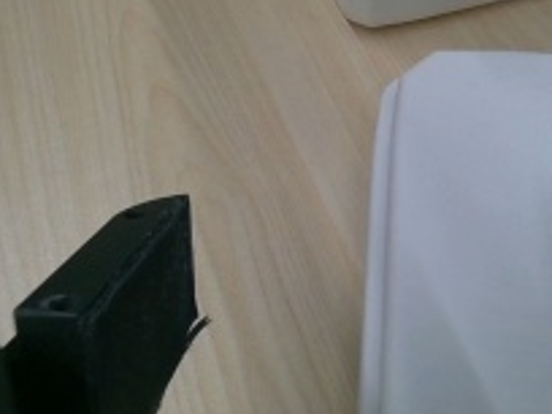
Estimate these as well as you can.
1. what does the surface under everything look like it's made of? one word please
wood
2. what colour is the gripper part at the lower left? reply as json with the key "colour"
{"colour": "black"}
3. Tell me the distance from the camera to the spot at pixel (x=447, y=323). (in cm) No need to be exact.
Roughly 14 cm from the viewpoint.
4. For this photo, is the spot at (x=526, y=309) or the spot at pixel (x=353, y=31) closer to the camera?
Should be the spot at (x=526, y=309).
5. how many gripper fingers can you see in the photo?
just one
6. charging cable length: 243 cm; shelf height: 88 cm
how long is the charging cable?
the charging cable is 243 cm long.
